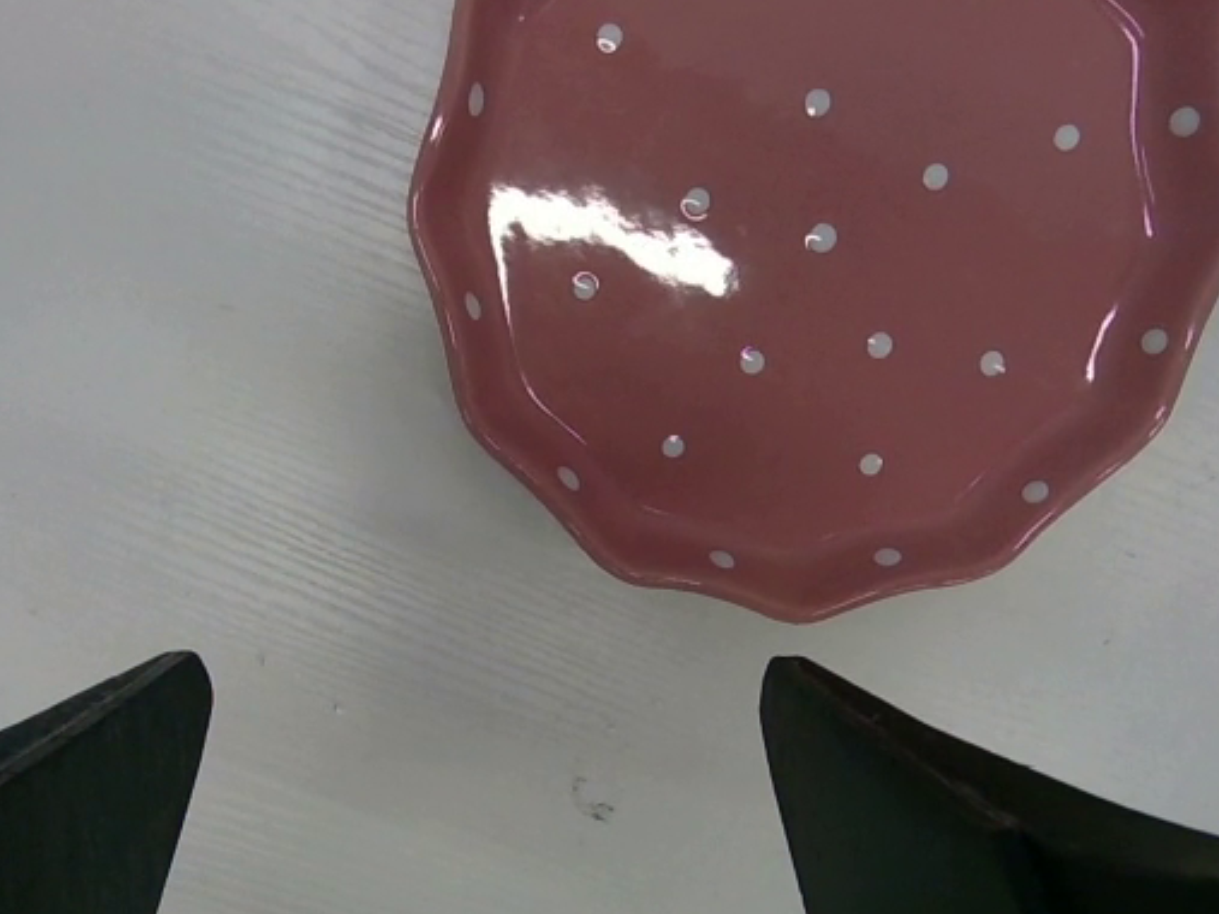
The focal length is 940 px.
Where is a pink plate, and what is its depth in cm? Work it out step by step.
Location: (825, 272)
Opposite edges: (433, 297), (1215, 297)
Size in the image = 1215 - 433 = 782 px
Real size: about 18.7 cm
Distance from the camera = focal length * real size / size in the image = 940 * 18.7 / 782 = 22.5 cm
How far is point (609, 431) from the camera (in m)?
0.24
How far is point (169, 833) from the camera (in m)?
0.14
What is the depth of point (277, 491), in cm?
25.3
